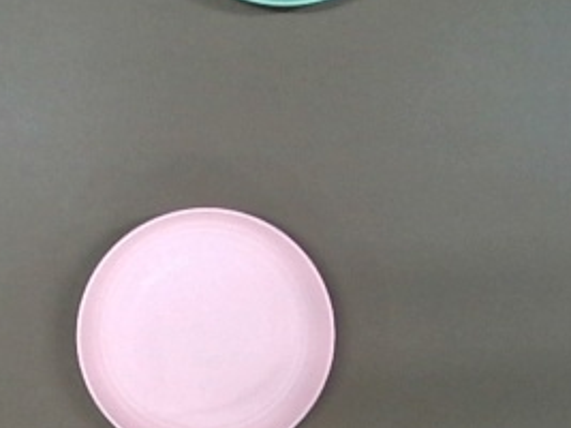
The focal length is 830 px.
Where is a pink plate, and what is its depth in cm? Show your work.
Location: (206, 311)
Edges: (78, 334), (332, 334)
Apparent span = 332 − 78 = 254 px
True span ≈ 19.9 cm
Depth = focal length × true span ÷ apparent span = 830 × 19.9 ÷ 254 = 65.0 cm
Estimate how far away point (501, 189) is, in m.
0.650
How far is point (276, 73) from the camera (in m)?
0.639
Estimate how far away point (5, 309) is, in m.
0.665
